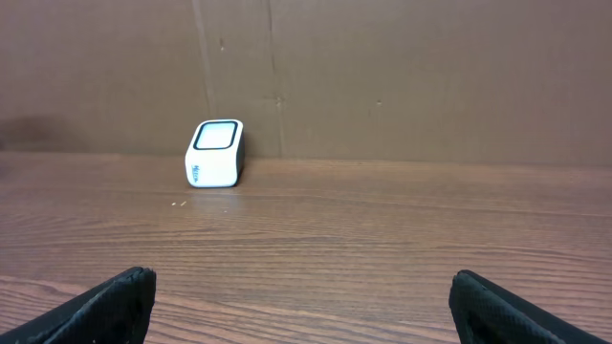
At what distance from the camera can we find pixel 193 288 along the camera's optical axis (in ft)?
1.112

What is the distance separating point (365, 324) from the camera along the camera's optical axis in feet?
0.947

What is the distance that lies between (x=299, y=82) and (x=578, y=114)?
0.483m

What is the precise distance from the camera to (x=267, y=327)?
292mm

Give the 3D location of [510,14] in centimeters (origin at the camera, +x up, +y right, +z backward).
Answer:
(24.4, 32.3, -47.9)

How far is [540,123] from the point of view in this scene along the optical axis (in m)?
0.539

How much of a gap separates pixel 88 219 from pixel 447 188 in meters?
0.571

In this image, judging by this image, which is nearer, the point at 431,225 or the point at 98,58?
the point at 431,225

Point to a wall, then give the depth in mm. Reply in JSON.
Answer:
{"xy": [401, 66], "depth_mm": 541}

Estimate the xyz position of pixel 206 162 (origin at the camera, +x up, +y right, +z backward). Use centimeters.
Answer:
(1.3, -16.4, -52.3)

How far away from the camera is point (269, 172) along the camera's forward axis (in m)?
0.596

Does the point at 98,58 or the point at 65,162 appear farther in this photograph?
the point at 65,162

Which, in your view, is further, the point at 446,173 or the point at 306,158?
the point at 306,158

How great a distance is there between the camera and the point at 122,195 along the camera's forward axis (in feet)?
1.768

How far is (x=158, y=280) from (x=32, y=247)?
0.214 m

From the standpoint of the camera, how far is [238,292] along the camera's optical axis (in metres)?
0.331

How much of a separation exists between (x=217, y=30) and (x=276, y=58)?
0.122 m

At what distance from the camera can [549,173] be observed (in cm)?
54.2
